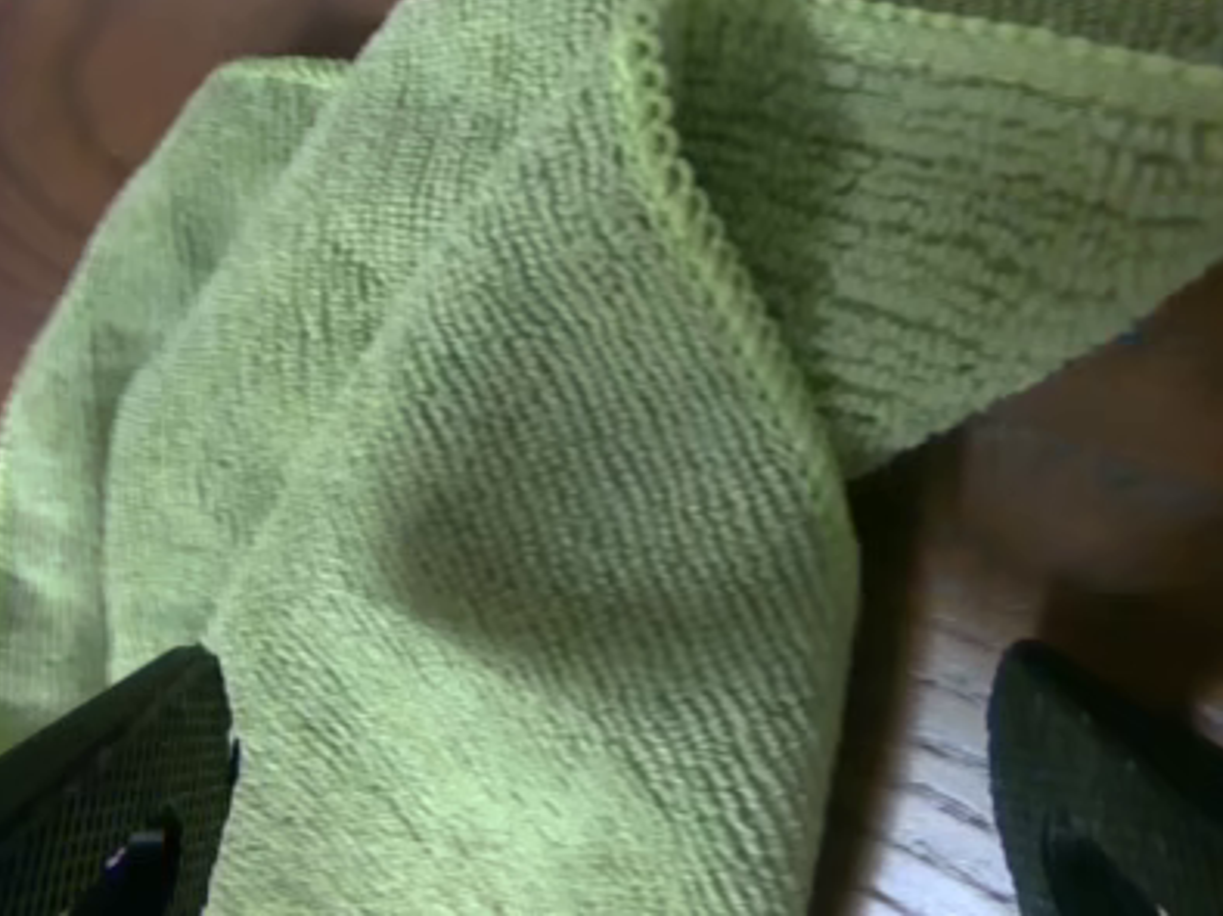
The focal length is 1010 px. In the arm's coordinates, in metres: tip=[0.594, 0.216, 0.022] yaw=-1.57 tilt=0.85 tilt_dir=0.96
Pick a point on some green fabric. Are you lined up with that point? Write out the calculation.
Green fabric: pixel (845, 79)
Going straight down, the gripper lands at: (634, 709)
Error right in the image ≈ 0.023 m
Error up in the image ≈ 0.058 m
Image right, in the arm's axes = (cos(yaw), sin(yaw)) = (cos(-1.57), sin(-1.57)) = (0.001, -1.000)
Image up, in the arm's axes = (-sin(yaw), cos(yaw)) = (1.000, 0.001)
Move = error right × image right + error up × image up = 0.023 × (0.001, -1.000) + 0.058 × (1.000, 0.001) = (0.058, -0.023) m
New position = tip + move = (0.594, 0.216) + (0.058, -0.023) = (0.652, 0.193) m
Distance to move = √(0.058² + (-0.023)²) = 0.062 m
Lined up (within 0.02 m)? 0.062 ≥ 0.02, so no
